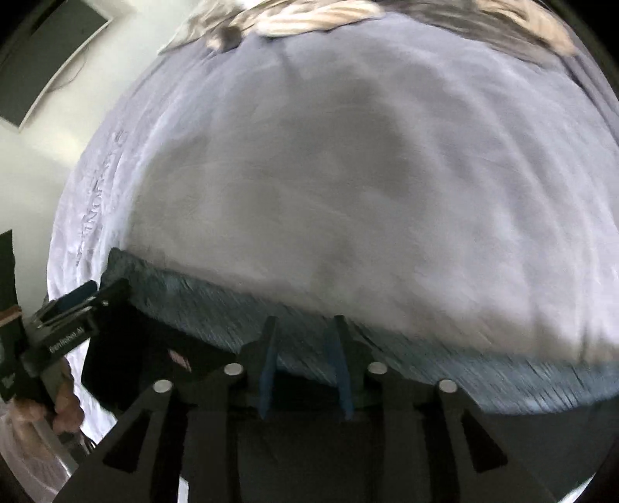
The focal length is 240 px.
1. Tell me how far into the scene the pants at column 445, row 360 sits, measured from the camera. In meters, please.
0.106
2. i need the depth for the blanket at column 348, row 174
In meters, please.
0.150
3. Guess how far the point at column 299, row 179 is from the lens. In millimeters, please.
160
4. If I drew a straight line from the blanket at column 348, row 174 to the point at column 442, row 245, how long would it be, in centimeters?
7.6
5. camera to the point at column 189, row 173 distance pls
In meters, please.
0.196
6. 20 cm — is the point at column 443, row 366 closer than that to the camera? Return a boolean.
True
